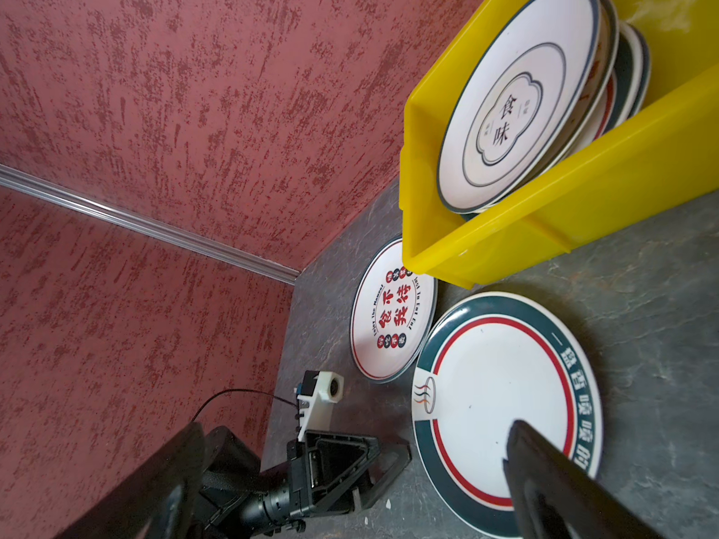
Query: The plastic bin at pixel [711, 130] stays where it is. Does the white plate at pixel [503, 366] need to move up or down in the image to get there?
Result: up
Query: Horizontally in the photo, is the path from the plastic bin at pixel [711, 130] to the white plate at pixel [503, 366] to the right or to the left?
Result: left
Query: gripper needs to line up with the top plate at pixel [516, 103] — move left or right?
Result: right
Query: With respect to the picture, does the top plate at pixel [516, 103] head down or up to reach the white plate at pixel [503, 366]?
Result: down
